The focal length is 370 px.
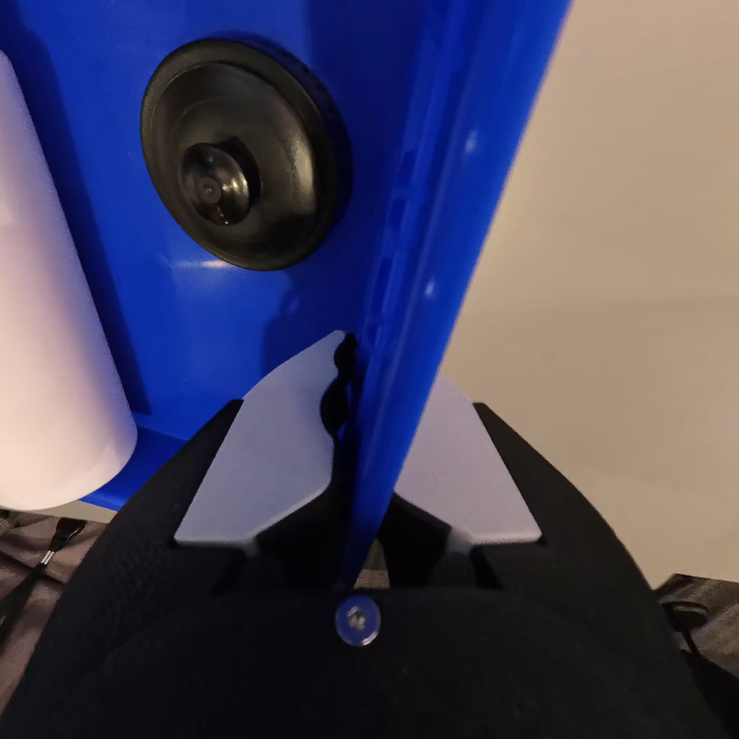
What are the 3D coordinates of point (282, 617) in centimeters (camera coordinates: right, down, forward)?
(-1.2, 3.3, 5.1)

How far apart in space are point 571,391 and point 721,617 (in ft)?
7.794

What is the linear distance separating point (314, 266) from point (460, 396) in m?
0.084

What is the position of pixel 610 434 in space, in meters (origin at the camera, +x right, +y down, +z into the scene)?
(0.175, 0.047, 0.275)

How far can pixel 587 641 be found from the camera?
0.050 m

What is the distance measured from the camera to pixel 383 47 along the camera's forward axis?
10.0cm

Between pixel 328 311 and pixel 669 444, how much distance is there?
0.898ft

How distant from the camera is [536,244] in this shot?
0.200 meters

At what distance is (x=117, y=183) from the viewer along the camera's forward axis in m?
0.138

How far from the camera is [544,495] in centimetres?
7.3

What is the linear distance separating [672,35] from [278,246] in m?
0.179

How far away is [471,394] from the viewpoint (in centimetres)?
26.4

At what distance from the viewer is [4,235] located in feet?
0.372

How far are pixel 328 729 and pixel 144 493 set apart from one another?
0.051m

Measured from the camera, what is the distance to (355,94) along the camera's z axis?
108mm

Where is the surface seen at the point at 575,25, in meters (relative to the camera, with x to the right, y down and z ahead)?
(0.083, -0.139, 0.147)

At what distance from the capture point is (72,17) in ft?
0.353

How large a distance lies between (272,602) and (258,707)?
0.44 inches
